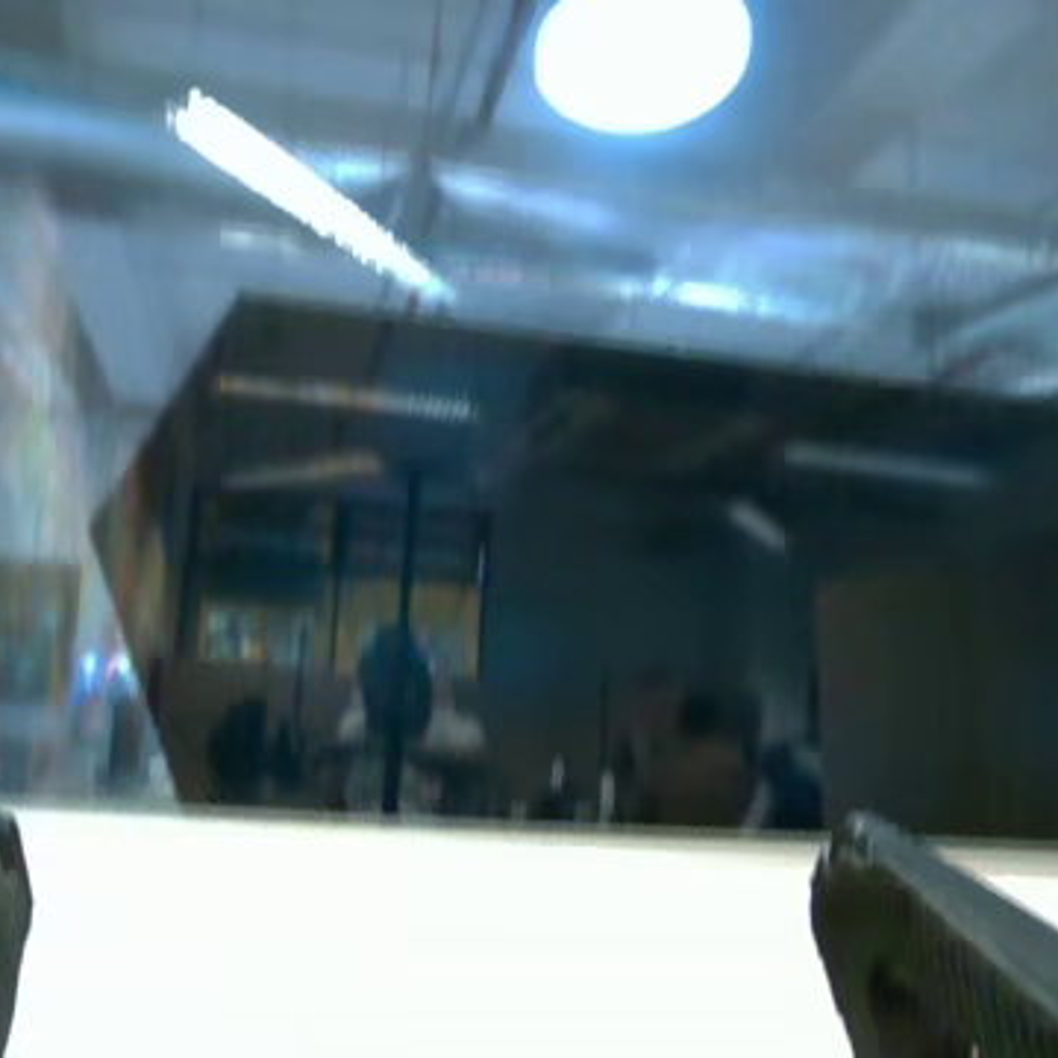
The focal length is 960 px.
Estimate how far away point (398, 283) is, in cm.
74.1
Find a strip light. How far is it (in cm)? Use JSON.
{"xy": [307, 192], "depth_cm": 73.4}
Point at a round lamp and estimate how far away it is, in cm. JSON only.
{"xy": [642, 54], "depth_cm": 79.1}
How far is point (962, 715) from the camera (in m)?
0.766
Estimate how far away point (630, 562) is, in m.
0.749
